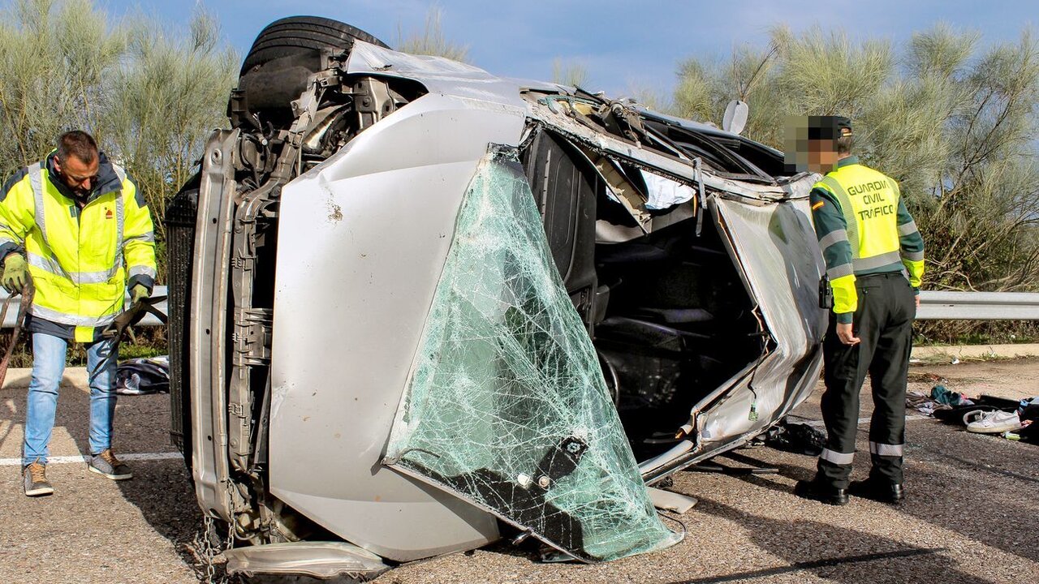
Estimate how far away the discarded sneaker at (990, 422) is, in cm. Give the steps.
Edges: (966, 425), (1021, 422)
Real size across the line of sight ≈ 36.4 cm
Size in pixels = √((1021 − 966)² + (425 − 422)²) = 55 px
Focal length ≈ 850 px
Distance = focal length × real size ÷ size in pixels = 850 × 36.4 ÷ 55 = 562.5 cm
